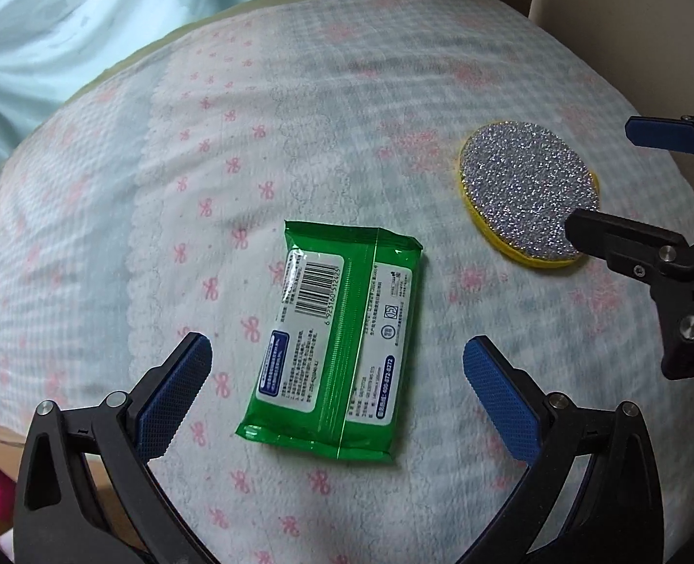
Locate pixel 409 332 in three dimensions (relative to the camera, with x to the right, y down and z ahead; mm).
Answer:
(31, 25, 147)

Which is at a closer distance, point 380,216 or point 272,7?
point 380,216

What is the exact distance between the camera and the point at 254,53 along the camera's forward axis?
0.821ft

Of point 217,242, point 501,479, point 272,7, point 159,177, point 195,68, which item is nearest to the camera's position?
point 501,479

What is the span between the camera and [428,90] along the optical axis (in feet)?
0.68

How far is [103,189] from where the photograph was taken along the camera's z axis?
0.717ft

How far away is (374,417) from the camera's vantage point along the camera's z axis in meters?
0.13

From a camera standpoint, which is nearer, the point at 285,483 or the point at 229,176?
the point at 285,483

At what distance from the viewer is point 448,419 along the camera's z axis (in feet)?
0.46

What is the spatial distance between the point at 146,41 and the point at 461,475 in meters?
0.99

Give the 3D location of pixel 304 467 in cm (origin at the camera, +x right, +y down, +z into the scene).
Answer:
(-2.2, 10.2, 14.0)

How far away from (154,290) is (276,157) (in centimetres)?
13.1

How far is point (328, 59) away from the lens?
231 millimetres

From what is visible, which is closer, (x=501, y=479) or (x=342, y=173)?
(x=501, y=479)

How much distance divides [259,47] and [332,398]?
353 mm

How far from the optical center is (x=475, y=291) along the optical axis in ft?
0.52

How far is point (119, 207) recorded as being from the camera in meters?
0.21

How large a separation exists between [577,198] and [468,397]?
0.14 m

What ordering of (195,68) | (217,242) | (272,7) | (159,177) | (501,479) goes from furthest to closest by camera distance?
(272,7) > (195,68) > (159,177) > (217,242) > (501,479)

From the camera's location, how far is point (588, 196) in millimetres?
147

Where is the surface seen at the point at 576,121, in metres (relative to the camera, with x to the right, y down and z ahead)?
(0.213, -0.138, 0.184)

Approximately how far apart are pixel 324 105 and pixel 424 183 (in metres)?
0.11

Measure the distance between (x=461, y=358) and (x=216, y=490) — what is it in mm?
164
